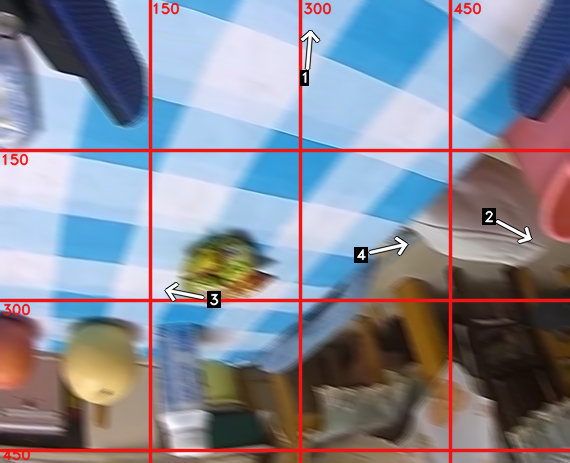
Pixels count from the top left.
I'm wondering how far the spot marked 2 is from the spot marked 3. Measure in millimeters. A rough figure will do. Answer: 393 mm
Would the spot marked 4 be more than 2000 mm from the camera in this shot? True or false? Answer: false
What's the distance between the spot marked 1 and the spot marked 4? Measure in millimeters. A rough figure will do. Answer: 647 mm
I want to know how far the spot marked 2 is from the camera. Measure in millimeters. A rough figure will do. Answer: 466 mm
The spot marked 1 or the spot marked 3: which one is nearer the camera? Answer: the spot marked 1
